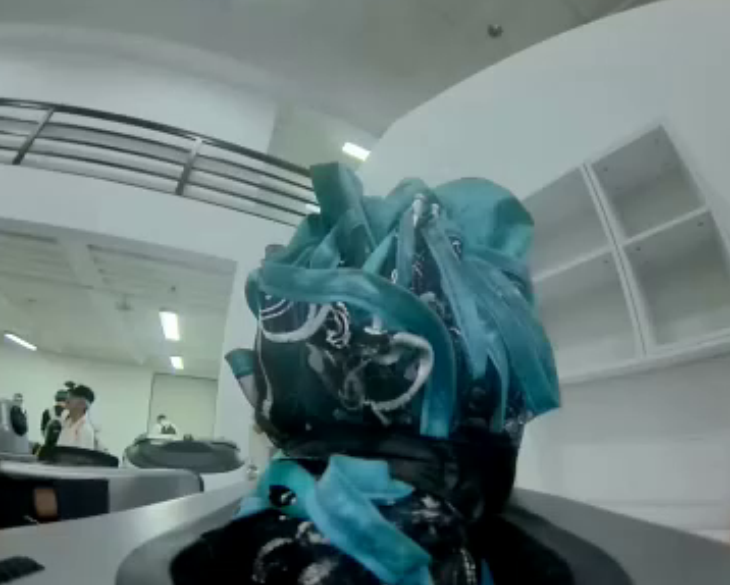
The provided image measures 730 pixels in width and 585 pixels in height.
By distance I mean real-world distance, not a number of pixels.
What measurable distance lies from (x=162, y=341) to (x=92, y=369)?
111.4cm

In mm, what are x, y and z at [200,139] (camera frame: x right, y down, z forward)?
(-1550, -1494, 2659)

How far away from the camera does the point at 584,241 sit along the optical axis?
1058 mm

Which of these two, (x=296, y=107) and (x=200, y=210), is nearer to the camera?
(x=200, y=210)

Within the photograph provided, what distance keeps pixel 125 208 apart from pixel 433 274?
283.7cm

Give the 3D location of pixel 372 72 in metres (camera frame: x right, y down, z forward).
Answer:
(0.068, -2.217, 2.823)

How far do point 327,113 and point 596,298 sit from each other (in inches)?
127.87

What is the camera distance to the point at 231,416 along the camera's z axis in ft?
6.33

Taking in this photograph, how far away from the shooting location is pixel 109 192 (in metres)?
2.06

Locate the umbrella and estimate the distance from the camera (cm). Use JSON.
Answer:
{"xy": [396, 353], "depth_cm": 8.3}

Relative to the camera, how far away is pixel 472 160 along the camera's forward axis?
1.67 m

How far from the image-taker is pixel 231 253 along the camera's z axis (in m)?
2.38

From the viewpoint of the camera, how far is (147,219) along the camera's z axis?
2141mm

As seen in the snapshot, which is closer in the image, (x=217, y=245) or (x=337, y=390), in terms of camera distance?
(x=337, y=390)

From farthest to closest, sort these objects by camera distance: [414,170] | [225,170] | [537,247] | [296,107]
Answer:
[296,107] > [225,170] > [414,170] > [537,247]

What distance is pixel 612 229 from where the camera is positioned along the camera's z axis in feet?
2.62

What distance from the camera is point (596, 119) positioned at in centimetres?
105.3

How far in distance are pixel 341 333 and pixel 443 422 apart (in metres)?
0.04
